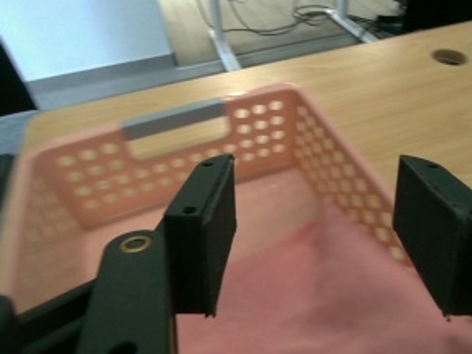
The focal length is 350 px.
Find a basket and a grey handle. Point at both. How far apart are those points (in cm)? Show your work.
Basket: at (92, 193), depth ≈ 27.2 cm
Grey handle: at (155, 123), depth ≈ 26.5 cm
Difference in the image plane ≈ 7.5 cm
Depth difference = 27.2 - 26.5 = 0.7 cm
Distance = √(difference in the image plane² + depth difference²) = √(7.5² + 0.7²) = 7.5 cm
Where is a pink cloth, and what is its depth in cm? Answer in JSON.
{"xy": [320, 295], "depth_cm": 23.1}
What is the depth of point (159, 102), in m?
0.425
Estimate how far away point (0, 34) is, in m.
1.387
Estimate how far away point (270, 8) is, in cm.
230.1
